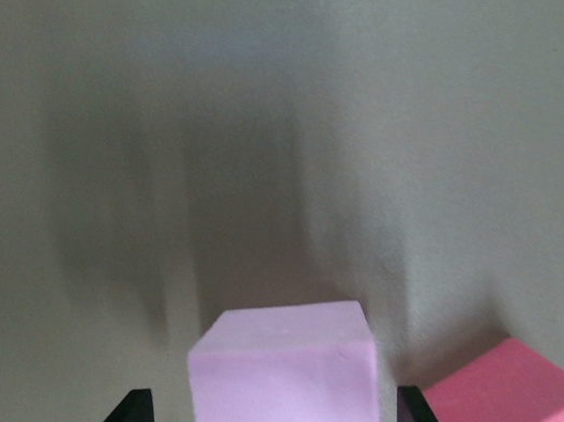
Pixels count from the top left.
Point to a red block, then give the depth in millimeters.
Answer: (524, 412), 142 mm
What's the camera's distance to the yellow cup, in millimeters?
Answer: I don't see any yellow cup in this image.
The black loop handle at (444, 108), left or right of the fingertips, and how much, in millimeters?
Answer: There isn't a black loop handle in this view.
